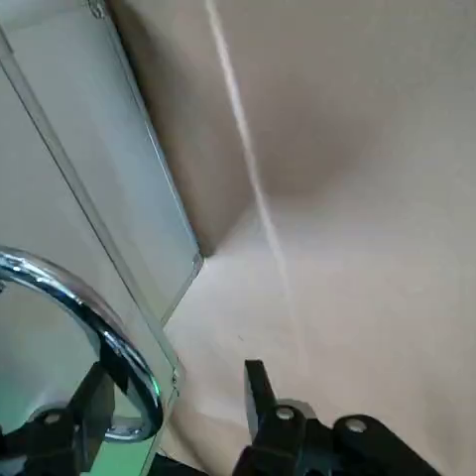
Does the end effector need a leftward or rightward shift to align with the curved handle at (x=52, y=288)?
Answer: left
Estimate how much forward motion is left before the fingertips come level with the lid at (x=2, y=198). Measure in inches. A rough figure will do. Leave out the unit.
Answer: 2
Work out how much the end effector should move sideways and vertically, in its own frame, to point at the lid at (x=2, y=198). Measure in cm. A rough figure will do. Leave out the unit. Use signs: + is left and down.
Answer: [+9, -7]
